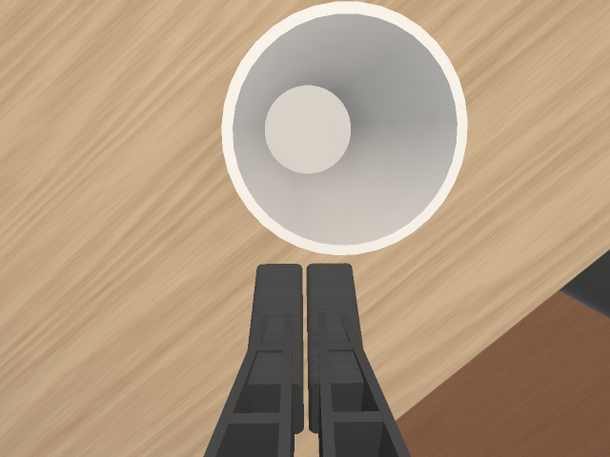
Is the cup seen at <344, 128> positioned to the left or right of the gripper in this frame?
The cup seen at <344, 128>? right.

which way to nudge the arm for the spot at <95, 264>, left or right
For the spot at <95, 264>, it's left.

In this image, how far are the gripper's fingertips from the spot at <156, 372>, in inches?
Distance is 7 in.

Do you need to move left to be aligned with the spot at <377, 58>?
no

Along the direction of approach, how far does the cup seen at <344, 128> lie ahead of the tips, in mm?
I'd say 140 mm.

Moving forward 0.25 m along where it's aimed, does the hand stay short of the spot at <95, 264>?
no

